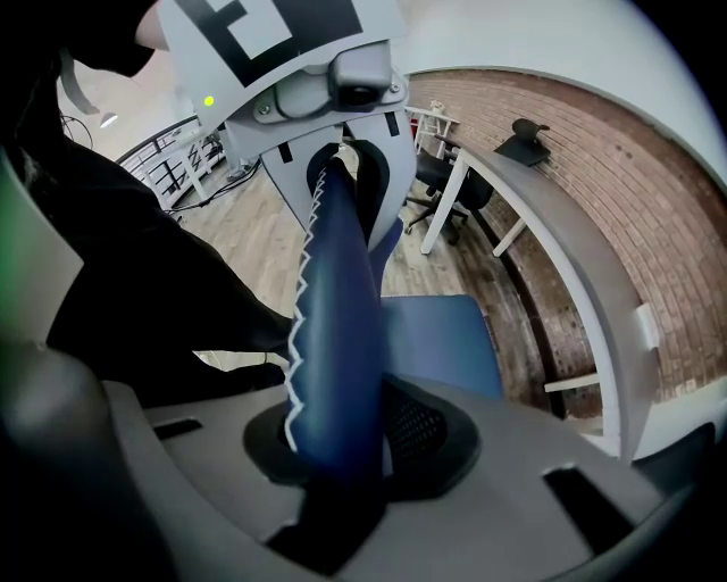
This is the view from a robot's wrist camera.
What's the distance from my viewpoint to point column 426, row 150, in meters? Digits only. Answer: 2.218
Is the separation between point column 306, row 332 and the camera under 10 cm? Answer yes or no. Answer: Yes
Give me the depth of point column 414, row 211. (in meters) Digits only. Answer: 1.454
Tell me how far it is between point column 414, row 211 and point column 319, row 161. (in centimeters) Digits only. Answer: 157.4
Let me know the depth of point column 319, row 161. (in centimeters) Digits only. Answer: 9.2
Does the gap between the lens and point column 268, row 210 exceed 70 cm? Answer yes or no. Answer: Yes
